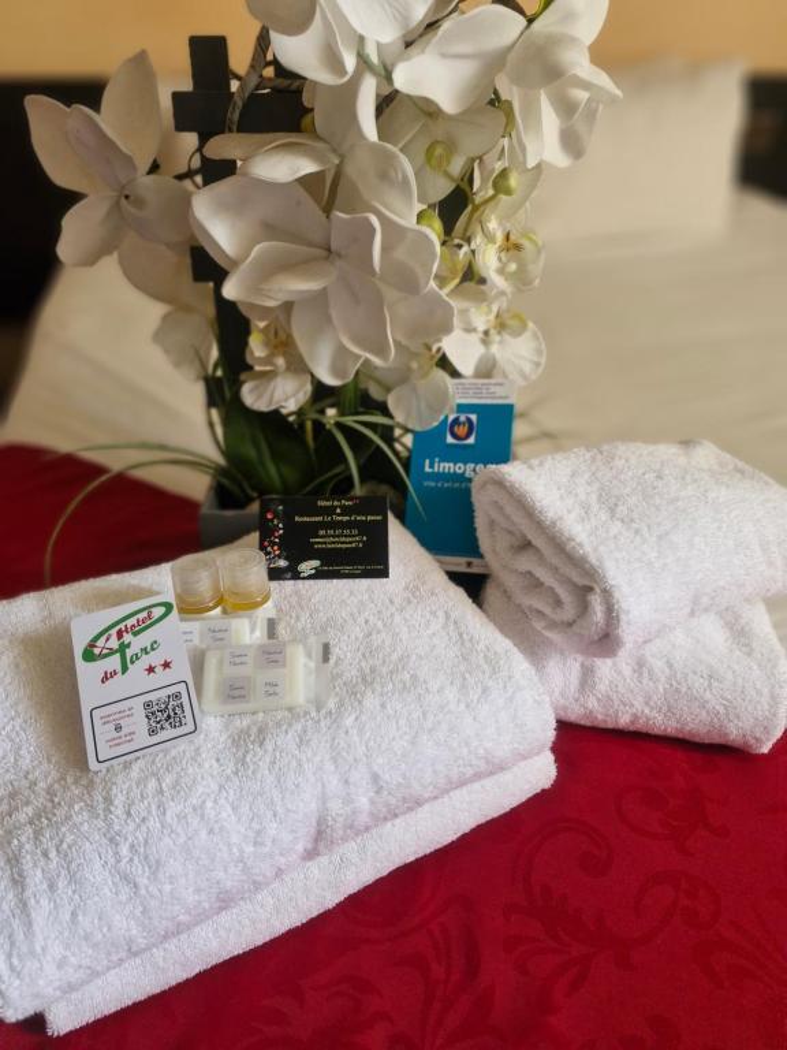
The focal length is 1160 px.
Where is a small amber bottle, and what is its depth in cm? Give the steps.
Pixel: (245, 580)
Opposite edges: (242, 547), (246, 611)
Span in pixels = √((246 − 242)² + (611 − 547)²) = 64 px
True span ≈ 4.2 cm
Depth = focal length × true span ÷ span in pixels = 1160 × 4.2 ÷ 64 = 76.1 cm
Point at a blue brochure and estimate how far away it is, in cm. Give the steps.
Pixel: (458, 470)
Opposite edges: (435, 555), (484, 379)
Span in pixels = √((484 − 435)² + (555 − 379)²) = 183 px
True span ≈ 13.7 cm
Depth = focal length × true span ÷ span in pixels = 1160 × 13.7 ÷ 183 = 86.8 cm
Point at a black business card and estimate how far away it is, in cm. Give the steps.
Pixel: (324, 536)
Opposite edges: (260, 535), (387, 539)
Span in pixels = √((387 − 260)² + (539 − 535)²) = 127 px
True span ≈ 8.9 cm
Depth = focal length × true span ÷ span in pixels = 1160 × 8.9 ÷ 127 = 81.3 cm
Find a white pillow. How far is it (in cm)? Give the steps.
Pixel: (653, 157)
Opposite edges: (547, 239), (743, 81)
Span in pixels = √((743 − 547)² + (239 − 81)²) = 252 px
True span ≈ 37.6 cm
Depth = focal length × true span ÷ span in pixels = 1160 × 37.6 ÷ 252 = 173.1 cm
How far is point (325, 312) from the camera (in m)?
0.722
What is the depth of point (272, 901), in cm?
69.1
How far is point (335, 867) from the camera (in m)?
0.704
